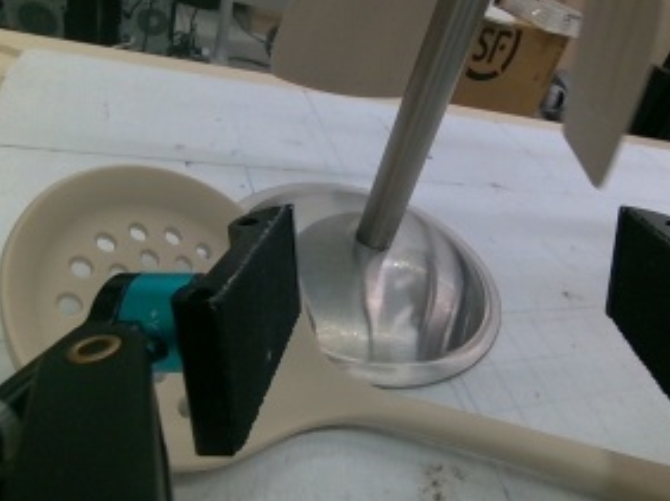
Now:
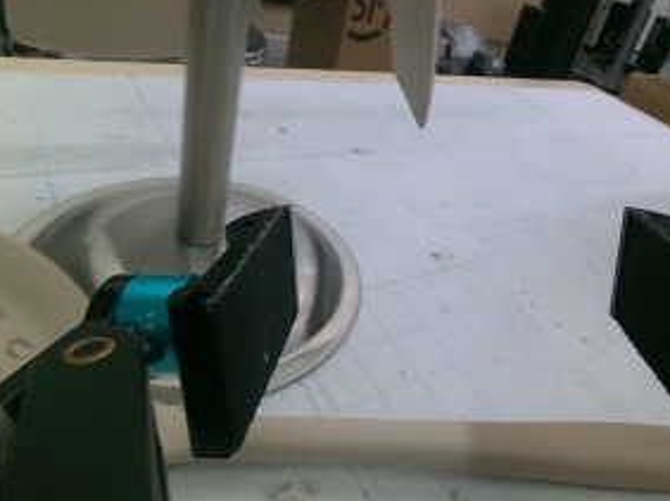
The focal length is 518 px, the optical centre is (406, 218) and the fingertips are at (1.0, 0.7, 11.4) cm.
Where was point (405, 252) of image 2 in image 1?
[539, 286]
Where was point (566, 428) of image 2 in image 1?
out of view
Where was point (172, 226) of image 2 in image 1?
[346, 227]
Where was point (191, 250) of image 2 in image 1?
[366, 251]
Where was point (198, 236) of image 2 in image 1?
[374, 238]
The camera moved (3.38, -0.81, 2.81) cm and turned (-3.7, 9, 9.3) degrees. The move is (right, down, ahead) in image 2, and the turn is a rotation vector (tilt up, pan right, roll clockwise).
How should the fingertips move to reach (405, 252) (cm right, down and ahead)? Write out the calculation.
In image 1: (539, 286)
Lens distortion: small
Without the rotation = (539, 286) rotated by (3.7, -9, -9.3) degrees = (461, 236)
Shift in x = 461 − 405 = 56 px
Pixels from centre = 461 − 406 = 55 px
Depth = (focal length × move right − pixels from centre × move ahead) / shift = (518 × 3.38 − 55 × 2.81) / 56 = (1750.84 − 154.55) / 56 = 1596.29 / 56 = 28.5 cm
Right of the camera = (x − centre x) × depth / focal length = (405 − 406) × 28.5 / 518 = -0.1 cm
Down from the camera = (y − centre y) × depth / focal length = (252 − 218) × 28.5 / 518 = 1.9 cm
From the fingertips = (right, down, depth) − fingertips = (-0.1, 1.9, 28.5) − (1.0, 0.7, 11.4) = (-1.1, 1.2, 17.1) cm
Between the fingers? no
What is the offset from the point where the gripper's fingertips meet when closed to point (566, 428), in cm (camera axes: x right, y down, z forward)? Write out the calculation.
In image 1: out of view, so can't triangulate
Depth ≈ 19.2 cm
Right of the camera = (x − centre x) × depth / focal length = (566 − 406) × 19.2 / 518 = 5.9 cm
Down from the camera = (y − centre y) × depth / focal length = (428 − 218) × 19.2 / 518 = 7.8 cm
From the fingertips = (right, down, depth) − fingertips = (5.9, 7.8, 19.2) − (1.0, 0.7, 11.4) = (4.9, 7.1, 7.8) cm
Between the fingers? no
